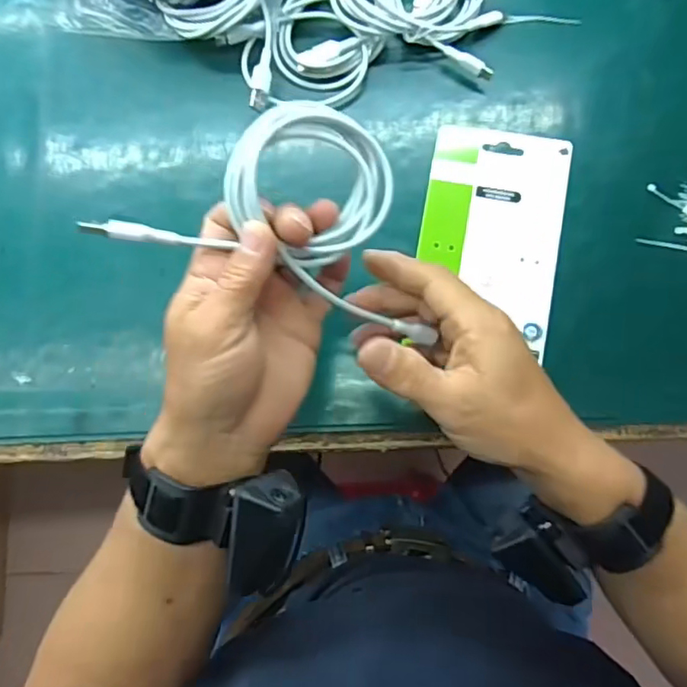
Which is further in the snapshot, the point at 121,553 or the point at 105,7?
the point at 105,7

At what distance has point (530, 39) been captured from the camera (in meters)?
0.434

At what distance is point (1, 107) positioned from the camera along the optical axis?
44.4cm

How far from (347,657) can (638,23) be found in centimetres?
48.5

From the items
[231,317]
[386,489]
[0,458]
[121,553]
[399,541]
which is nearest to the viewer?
[231,317]

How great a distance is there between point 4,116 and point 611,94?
46.3cm

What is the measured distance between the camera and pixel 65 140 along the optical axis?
439 mm

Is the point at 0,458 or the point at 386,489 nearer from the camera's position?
the point at 0,458

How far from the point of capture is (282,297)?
317 millimetres

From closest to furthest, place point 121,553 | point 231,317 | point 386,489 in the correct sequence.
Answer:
point 231,317
point 121,553
point 386,489

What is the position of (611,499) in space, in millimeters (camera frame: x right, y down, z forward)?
(140, 81, 298)

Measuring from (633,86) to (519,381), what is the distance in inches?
10.80

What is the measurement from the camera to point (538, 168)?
42.2 centimetres

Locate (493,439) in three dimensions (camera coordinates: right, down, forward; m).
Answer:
(0.077, 0.049, 0.291)

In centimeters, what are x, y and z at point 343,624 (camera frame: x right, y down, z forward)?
(0.0, 17.4, 35.2)

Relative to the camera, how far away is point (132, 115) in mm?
446

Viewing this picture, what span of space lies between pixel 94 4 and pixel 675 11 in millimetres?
451

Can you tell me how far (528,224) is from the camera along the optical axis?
0.418 meters

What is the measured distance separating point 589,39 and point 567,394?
0.268 m

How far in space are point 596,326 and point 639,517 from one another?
158mm

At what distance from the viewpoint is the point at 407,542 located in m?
0.501

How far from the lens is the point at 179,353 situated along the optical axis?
282mm
